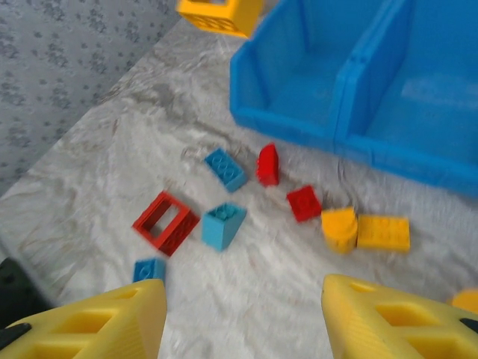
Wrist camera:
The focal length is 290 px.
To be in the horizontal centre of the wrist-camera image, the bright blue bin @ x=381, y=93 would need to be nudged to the left.
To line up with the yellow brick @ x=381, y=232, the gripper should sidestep right.
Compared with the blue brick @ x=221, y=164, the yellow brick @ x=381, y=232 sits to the right in the photo.
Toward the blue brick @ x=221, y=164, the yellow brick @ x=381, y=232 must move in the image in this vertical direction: up.
